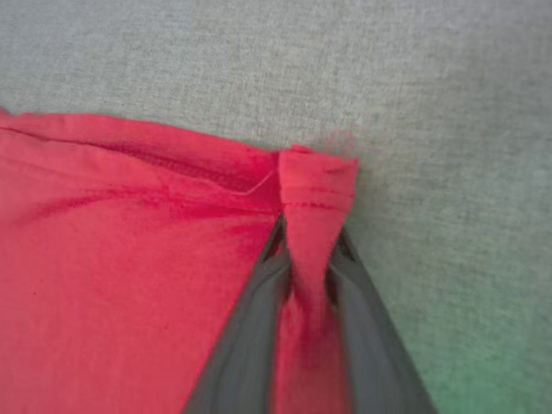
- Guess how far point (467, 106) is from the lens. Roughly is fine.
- 9 centimeters.
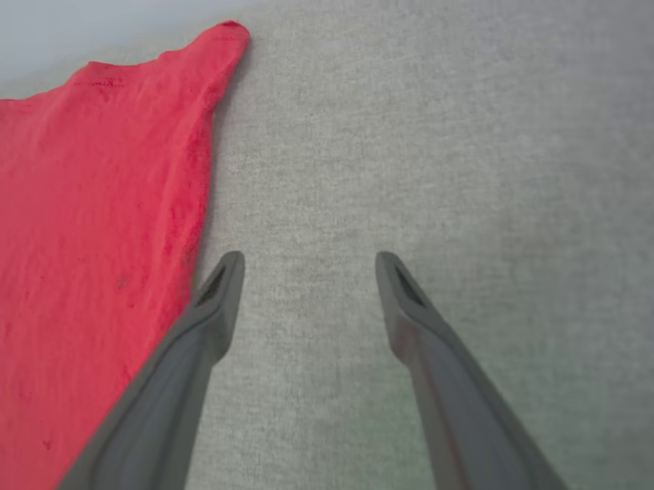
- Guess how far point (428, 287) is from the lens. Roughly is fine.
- 13 centimeters.
